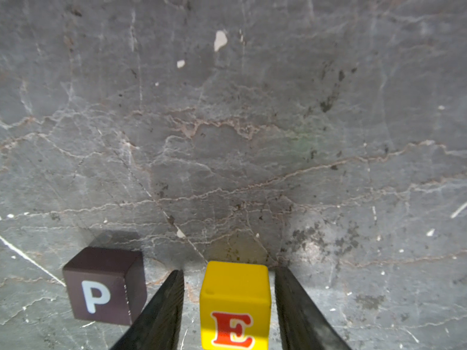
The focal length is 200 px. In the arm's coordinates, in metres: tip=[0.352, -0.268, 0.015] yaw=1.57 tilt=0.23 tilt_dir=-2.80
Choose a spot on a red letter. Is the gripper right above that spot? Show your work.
Red letter: pixel (230, 322)
Where the gripper would land: (229, 283)
Gap right in the image ≈ 0.001 m
Gap up in the image ≈ -0.005 m
Image right, in the arm's axes = (cos(yaw), sin(yaw)) = (cos(1.57), sin(1.57)) = (0.001, 1.000)
Image up, in the arm's axes = (-sin(yaw), cos(yaw)) = (-1.000, 0.001)
Move = gap right × image right + gap up × image up = 0.001 × (0.001, 1.000) + (-0.005) × (-1.000, 0.001) = (0.005, 0.001) m
Target = tip + move = (0.352, -0.268) + (0.005, 0.001) = (0.357, -0.267) m
Distance to move = √(0.005² + 0.001²) = 0.005 m
Lined up (within 0.02 m)? 0.005 < 0.02, so yes
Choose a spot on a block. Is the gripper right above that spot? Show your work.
Block: pixel (236, 291)
Where the gripper would land: (229, 283)
Gap right in the image ≈ 0.004 m
Gap up in the image ≈ 0.007 m (as if seen from straight overhead; perspective puts the point's pixel below the landing spot)
Image right, in the arm's axes = (cos(yaw), sin(yaw)) = (cos(1.57), sin(1.57)) = (0.001, 1.000)
Image up, in the arm's axes = (-sin(yaw), cos(yaw)) = (-1.000, 0.001)
Move = gap right × image right + gap up × image up = 0.004 × (0.001, 1.000) + 0.007 × (-1.000, 0.001) = (-0.007, 0.004) m
Target = tip + move = (0.352, -0.268) + (-0.007, 0.004) = (0.345, -0.264) m
Distance to move = √((-0.007)² + 0.004²) = 0.008 m
Lined up (within 0.02 m)? 0.008 < 0.02, so yes
